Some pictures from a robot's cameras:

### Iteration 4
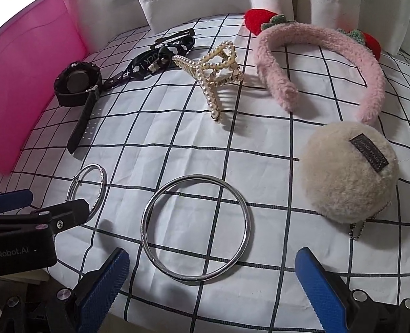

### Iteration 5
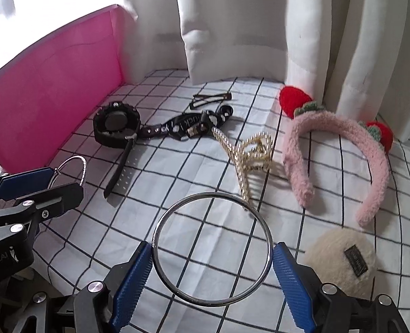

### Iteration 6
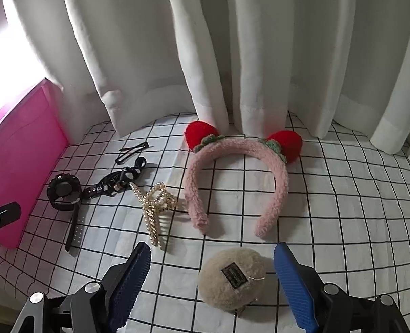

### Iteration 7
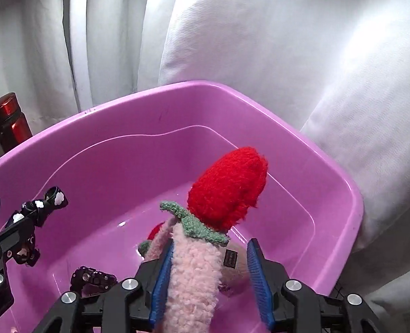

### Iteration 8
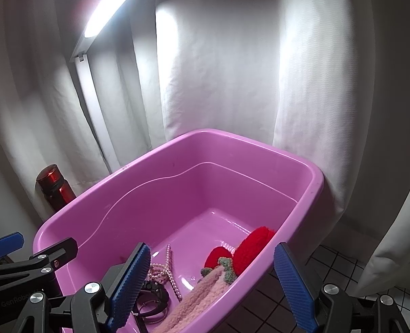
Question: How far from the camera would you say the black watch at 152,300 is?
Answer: 11.5 inches

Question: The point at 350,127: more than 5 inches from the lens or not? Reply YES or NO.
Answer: YES

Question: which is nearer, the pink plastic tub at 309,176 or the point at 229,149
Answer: The pink plastic tub at 309,176

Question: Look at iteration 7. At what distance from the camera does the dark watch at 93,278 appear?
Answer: 7.5 inches

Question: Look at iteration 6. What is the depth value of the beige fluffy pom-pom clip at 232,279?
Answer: 7.0 inches

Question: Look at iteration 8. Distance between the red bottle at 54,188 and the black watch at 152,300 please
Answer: 12.7 inches

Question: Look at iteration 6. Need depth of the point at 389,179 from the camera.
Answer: 10.7 inches

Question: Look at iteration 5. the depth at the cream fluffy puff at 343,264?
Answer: 4.6 inches

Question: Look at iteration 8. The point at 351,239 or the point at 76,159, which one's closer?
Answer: The point at 351,239

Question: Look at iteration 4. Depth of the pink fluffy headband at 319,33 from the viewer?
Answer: 7.6 inches

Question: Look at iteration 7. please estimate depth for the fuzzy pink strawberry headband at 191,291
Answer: 3.7 inches

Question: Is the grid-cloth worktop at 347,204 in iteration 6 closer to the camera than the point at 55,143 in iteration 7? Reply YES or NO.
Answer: NO

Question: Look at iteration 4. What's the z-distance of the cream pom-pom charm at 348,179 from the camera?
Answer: 3.5 inches

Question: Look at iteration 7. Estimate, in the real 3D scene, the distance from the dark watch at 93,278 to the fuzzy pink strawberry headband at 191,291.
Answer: 6.7 inches

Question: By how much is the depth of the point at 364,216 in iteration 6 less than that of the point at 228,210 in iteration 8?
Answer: 7.4 inches

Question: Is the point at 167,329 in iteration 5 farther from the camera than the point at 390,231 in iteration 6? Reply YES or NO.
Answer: NO

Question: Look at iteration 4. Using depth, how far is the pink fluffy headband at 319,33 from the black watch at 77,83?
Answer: 12.6 inches

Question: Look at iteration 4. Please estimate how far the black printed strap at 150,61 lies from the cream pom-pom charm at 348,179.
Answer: 9.5 inches

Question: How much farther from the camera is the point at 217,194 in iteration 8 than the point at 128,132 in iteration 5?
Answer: 5.2 inches

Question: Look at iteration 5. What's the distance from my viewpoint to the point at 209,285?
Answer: 6.1 inches

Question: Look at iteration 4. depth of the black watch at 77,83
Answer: 9.1 inches

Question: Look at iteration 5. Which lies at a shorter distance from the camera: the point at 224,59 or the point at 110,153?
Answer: The point at 110,153

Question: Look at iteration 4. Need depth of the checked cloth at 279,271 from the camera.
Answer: 4.2 inches

